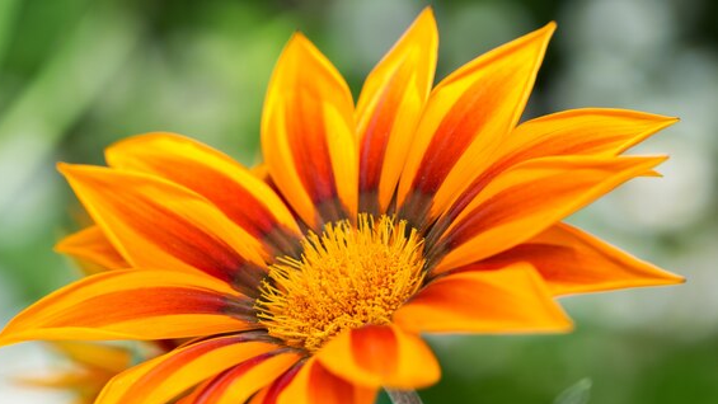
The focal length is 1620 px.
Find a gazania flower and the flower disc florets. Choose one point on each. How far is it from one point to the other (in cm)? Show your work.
Gazania flower: at (329, 264), depth ≈ 19.7 cm
Flower disc florets: at (342, 281), depth ≈ 19.3 cm
Offset across the image ≈ 0.3 cm
Depth offset = 19.7 − 19.3 = 0.4 cm
Total distance = √(offset across the image² + depth offset²) = √(0.3² + 0.4²) = 0.5 cm
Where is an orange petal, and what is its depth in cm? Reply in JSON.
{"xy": [128, 310], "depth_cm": 18.4}
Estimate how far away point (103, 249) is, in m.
0.201
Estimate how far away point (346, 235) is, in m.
0.199
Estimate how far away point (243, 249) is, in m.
0.199
